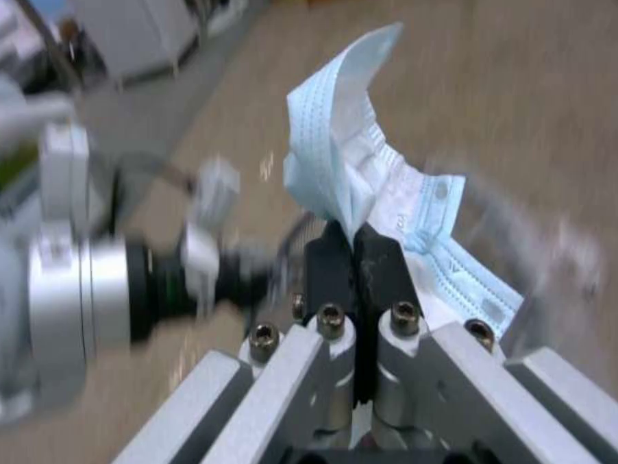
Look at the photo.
The spot at (240, 8) vs the spot at (241, 85): is the first one nearer the camera?
=> no
Which of the spot at (361, 24) and the spot at (586, 358) is the camera farther from?
=> spot at (361, 24)
does the spot at (606, 306) sit further than 100 centimetres away from the lens
=> no
Give me the range from the camera to the spot at (123, 111). Answer in cm. Leave out the unit.
=> 200
Depth reading at the spot at (125, 101)? Answer in cm. Leave out the unit.
=> 209
distance the spot at (125, 101) and the spot at (240, 8)
Answer in cm. Leave out the unit.
=> 85
